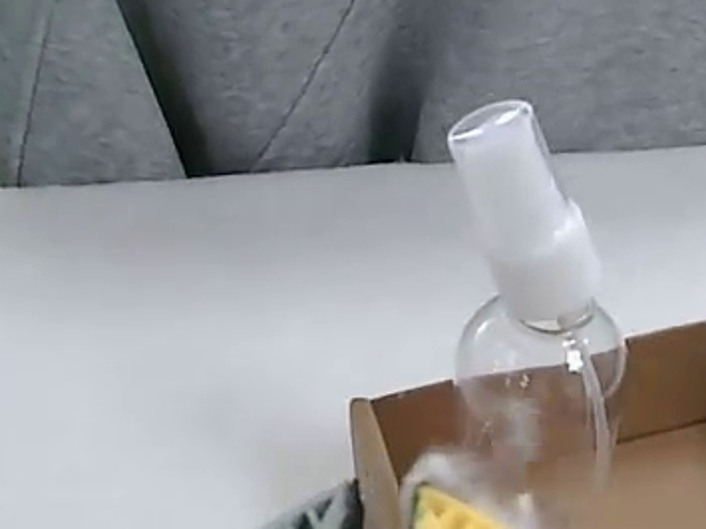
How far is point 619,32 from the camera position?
15.77 inches

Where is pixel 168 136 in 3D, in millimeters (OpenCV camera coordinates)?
(-85, -59, 431)

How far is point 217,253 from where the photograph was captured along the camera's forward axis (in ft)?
1.188

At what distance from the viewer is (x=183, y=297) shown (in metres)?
0.344

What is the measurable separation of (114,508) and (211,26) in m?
0.224

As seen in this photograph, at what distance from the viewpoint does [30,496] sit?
0.937 ft

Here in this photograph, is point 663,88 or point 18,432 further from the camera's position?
point 663,88

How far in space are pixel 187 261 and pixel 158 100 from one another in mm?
113

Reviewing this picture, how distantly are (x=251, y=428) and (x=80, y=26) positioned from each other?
203mm

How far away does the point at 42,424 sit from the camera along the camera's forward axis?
0.306 meters

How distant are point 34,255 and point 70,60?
3.64 inches

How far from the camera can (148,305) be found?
343 millimetres

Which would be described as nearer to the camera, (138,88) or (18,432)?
(18,432)

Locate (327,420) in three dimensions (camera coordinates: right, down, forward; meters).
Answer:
(-0.009, 0.051, 0.295)

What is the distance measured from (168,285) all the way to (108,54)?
0.120m

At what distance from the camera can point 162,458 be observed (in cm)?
29.0

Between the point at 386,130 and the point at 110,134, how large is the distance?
0.418 feet

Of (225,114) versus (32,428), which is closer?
(32,428)

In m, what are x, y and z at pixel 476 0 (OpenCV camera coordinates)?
(0.054, -0.115, 0.399)

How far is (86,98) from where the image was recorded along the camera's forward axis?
421 millimetres

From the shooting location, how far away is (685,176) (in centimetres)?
39.3
